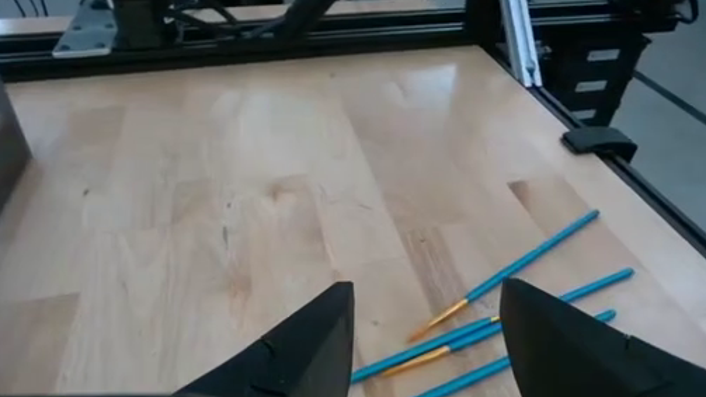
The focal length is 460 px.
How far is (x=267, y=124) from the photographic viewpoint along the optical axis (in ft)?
1.296

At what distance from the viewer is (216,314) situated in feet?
0.810

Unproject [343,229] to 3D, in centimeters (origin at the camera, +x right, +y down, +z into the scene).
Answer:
(-0.6, 2.0, 29.6)

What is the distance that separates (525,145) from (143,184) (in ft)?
0.969

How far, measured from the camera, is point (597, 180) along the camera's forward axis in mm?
333

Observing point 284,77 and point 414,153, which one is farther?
point 284,77

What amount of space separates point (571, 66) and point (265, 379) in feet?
2.000

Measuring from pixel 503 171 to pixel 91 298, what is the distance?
0.927ft

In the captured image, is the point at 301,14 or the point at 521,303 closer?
the point at 521,303

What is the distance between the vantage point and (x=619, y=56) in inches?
22.23

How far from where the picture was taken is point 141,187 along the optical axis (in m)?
0.332

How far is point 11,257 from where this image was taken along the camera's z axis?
281mm

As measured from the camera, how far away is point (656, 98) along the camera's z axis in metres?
2.019

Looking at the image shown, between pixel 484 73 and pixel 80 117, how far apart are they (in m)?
0.381

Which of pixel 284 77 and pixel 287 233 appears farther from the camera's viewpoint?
pixel 284 77

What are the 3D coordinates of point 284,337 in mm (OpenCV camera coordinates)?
(-11, 23, 75)

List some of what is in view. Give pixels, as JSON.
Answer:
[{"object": "brushes", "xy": [496, 327]}]

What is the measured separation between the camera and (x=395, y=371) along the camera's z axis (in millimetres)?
219
